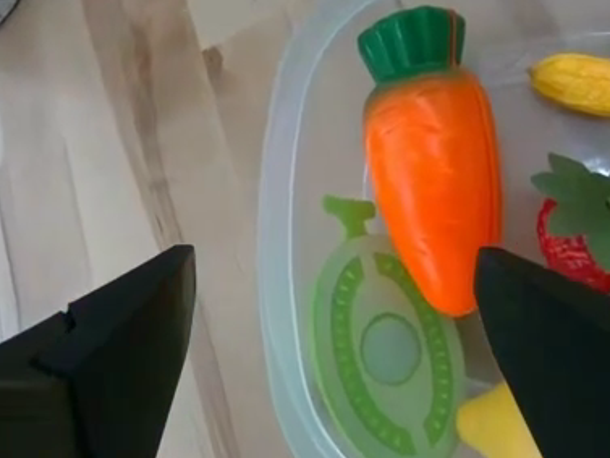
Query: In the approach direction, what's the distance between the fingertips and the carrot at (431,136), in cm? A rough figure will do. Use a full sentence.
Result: The along-axis distance from the fingertips to the carrot at (431,136) works out to 6 cm.
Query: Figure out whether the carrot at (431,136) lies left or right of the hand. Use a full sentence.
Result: The carrot at (431,136) lies to the gripper's right.
